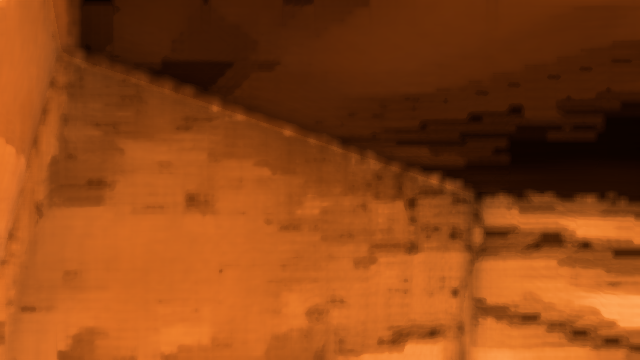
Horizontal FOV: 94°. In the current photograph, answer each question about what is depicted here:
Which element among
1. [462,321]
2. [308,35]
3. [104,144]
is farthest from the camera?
[462,321]

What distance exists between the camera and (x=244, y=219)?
0.198 meters

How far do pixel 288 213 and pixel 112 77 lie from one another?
13.0cm

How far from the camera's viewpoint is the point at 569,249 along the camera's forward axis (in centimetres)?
31.0

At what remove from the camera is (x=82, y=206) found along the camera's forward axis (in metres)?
0.147

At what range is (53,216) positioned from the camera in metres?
0.140

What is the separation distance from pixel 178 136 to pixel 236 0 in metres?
0.103

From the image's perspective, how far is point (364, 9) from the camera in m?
0.089

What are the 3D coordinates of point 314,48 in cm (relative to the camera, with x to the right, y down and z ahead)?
(-0.2, -4.9, 11.3)

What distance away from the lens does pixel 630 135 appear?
149 millimetres

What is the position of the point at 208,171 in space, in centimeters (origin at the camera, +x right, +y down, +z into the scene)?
(-6.8, -0.5, 18.4)

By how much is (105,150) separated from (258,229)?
0.097m

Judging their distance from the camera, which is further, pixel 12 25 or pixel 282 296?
pixel 282 296

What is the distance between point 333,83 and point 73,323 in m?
0.168

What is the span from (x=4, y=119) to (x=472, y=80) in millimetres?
155

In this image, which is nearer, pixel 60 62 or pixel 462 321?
pixel 60 62

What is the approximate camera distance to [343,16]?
93mm

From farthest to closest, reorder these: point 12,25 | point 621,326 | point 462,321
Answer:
point 462,321 > point 621,326 > point 12,25

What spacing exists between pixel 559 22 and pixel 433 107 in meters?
0.069

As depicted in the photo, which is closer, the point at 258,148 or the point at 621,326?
the point at 258,148

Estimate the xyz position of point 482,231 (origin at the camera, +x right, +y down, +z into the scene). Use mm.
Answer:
(204, 65, 379)

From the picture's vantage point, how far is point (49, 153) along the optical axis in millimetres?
139

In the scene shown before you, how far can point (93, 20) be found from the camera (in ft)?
0.382
